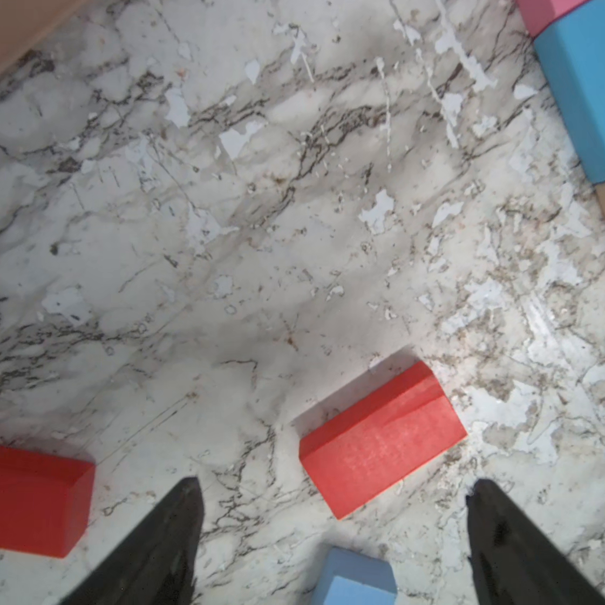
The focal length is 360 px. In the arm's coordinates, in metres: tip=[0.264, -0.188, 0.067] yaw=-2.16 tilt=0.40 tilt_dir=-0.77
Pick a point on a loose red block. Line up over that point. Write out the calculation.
Loose red block: at (382, 439)
Where the gripper would land: (322, 403)
Error right in the image: about 0.023 m
Error up in the image: about -0.007 m
Image right, in the arm's axes = (cos(yaw), sin(yaw)) = (cos(-2.16), sin(-2.16)) = (-0.556, -0.831)
Image up, in the arm's axes = (-sin(yaw), cos(yaw)) = (0.831, -0.556)
Move = error right * image right + error up * image up = 0.023 * (-0.556, -0.831) + (-0.007) * (0.831, -0.556) = (-0.019, -0.015) m
Goal = tip + move = (0.264, -0.188) + (-0.019, -0.015) = (0.245, -0.203) m
Length of the move = sqrt((-0.019)^2 + (-0.015)^2) = 0.024 m
Already lined up (within 0.02 m)? 0.024 >= 0.02, so no
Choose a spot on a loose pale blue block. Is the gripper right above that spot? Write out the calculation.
Loose pale blue block: at (353, 582)
Where the gripper would land: (322, 403)
Error right in the image: about 0.012 m
Error up in the image: about -0.063 m
Image right, in the arm's axes = (cos(yaw), sin(yaw)) = (cos(-2.16), sin(-2.16)) = (-0.556, -0.831)
Image up, in the arm's axes = (-sin(yaw), cos(yaw)) = (0.831, -0.556)
Move = error right * image right + error up * image up = 0.012 * (-0.556, -0.831) + (-0.063) * (0.831, -0.556) = (-0.059, 0.025) m
Goal = tip + move = (0.264, -0.188) + (-0.059, 0.025) = (0.205, -0.163) m
Length of the move = sqrt((-0.059)^2 + 0.025^2) = 0.064 m
Lined up (within 0.02 m)? 0.064 >= 0.02, so no
